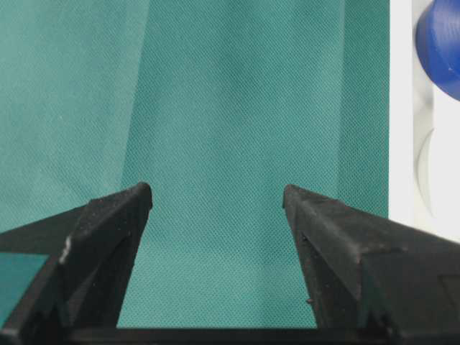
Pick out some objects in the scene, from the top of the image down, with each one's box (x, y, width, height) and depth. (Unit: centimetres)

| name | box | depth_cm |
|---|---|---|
| blue round lid | [416, 0, 44, 100] | 25.0 |
| white plastic tray | [389, 0, 71, 242] | 24.7 |

